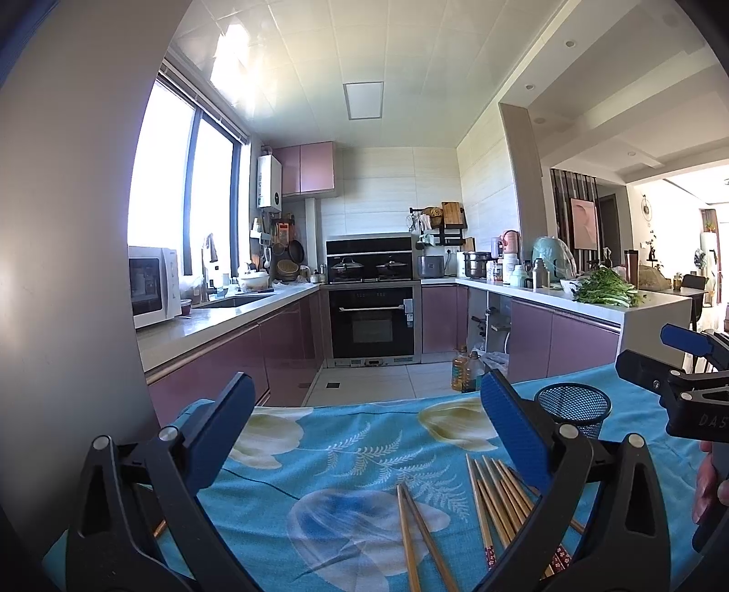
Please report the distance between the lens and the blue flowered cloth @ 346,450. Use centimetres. 30.9 cm
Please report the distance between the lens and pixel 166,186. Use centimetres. 124.9 cm
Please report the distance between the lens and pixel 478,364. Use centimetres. 179.1 cm
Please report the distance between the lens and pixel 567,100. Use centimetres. 151.7 cm
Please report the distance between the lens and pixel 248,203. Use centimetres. 221.3 cm
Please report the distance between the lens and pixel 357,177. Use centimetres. 290.8 cm
